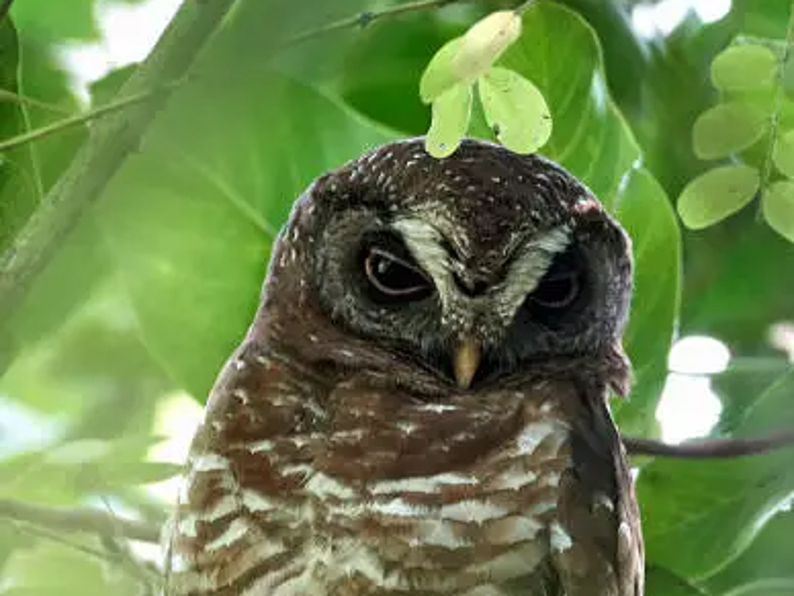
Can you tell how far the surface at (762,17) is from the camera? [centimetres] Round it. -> approx. 100 cm
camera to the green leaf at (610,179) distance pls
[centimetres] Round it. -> approx. 100 cm
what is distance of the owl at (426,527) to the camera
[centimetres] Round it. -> approx. 92 cm
